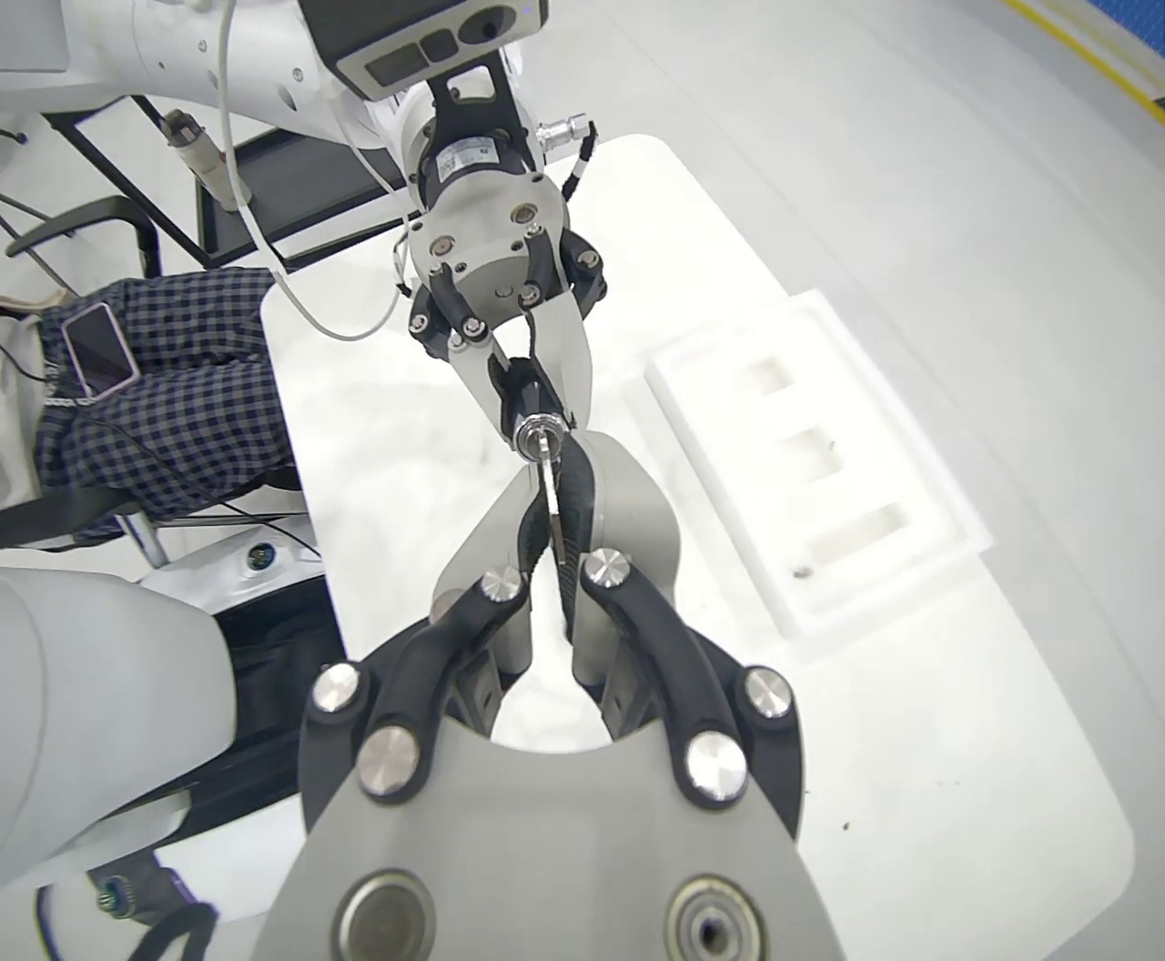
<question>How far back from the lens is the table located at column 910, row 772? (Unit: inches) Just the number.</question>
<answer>14.1</answer>
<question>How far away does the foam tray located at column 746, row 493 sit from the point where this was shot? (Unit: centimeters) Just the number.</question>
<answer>41.3</answer>
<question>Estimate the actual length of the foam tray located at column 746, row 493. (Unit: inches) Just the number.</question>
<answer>12.3</answer>
